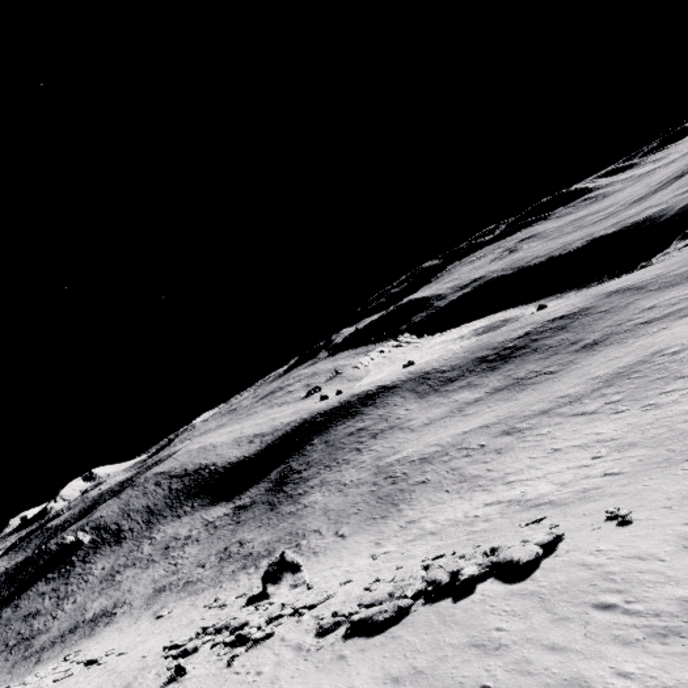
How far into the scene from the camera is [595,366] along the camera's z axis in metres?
44.1

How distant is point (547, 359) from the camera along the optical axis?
2233 inches

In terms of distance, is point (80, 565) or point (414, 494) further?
point (80, 565)

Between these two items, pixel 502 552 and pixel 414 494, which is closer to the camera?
pixel 502 552

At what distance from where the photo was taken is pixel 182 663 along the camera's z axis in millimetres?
17838

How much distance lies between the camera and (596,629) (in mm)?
10476

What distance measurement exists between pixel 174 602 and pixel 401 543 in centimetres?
2995

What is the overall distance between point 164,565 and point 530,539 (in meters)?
60.9

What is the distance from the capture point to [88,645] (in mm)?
42293

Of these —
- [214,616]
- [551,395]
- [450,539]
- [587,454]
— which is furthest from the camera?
[551,395]

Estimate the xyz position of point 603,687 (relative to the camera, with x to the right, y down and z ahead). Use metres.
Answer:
(5.46, 7.28, 8.81)

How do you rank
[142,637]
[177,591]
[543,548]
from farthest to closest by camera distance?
[177,591], [142,637], [543,548]

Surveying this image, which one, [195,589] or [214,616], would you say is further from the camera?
[195,589]

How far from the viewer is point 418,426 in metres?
55.4

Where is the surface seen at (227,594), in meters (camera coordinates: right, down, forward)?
(-9.81, 21.09, 33.82)

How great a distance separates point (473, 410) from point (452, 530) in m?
28.9

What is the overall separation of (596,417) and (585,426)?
133cm

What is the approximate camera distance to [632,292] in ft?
212

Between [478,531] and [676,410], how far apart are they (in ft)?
43.1

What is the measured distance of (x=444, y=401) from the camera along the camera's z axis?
61973 mm

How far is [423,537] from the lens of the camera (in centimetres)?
2557

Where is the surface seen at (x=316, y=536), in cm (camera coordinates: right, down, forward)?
(-253, 1746, 3689)

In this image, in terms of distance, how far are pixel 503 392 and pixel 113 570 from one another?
7031 centimetres
